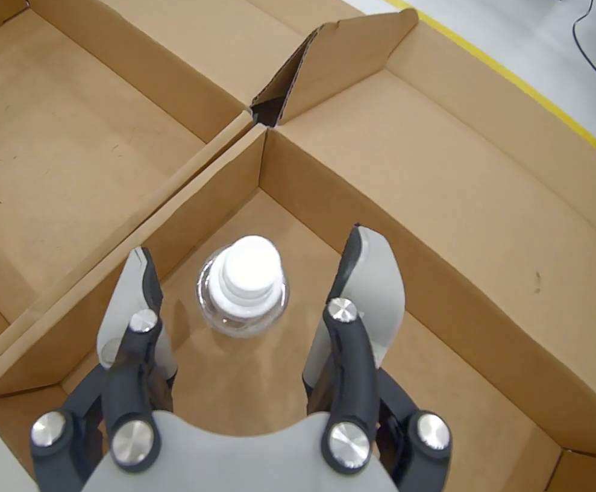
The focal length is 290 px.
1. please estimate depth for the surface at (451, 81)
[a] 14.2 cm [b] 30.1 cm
b
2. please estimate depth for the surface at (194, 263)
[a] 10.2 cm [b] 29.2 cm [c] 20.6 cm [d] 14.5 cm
c
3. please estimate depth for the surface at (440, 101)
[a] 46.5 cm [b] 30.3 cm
b
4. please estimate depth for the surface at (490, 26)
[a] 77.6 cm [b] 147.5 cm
b
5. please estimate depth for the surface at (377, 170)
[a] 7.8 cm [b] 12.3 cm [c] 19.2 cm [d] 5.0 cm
c
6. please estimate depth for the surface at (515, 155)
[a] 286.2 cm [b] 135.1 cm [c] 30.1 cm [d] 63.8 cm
c
